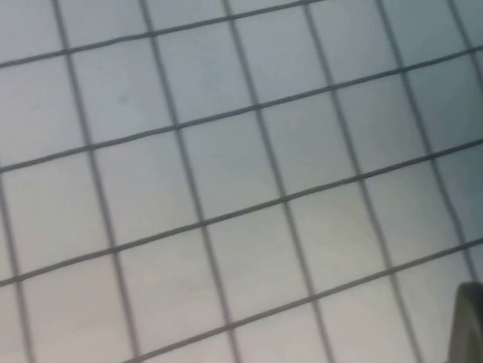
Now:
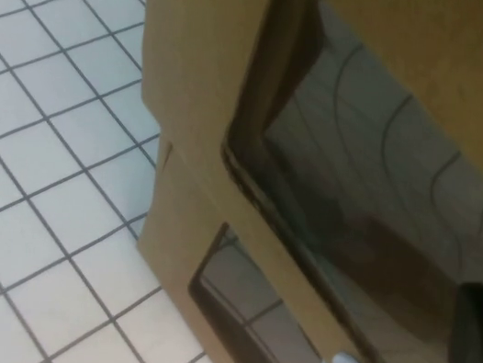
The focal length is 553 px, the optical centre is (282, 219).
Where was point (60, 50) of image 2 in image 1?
out of view
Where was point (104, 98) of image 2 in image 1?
out of view
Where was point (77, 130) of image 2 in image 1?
out of view
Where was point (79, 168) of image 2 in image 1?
out of view
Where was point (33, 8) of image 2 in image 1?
out of view
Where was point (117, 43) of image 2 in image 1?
out of view
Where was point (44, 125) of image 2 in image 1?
out of view
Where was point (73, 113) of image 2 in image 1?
out of view
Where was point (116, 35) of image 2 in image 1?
out of view
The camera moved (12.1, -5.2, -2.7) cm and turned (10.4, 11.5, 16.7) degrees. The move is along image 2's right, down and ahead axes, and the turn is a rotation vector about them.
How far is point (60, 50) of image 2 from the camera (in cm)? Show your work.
Match in image 1: out of view, so can't triangulate
Estimated depth ≈ 42.4 cm
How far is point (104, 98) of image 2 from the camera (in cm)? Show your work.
Match in image 1: out of view, so can't triangulate
Estimated depth ≈ 41.2 cm
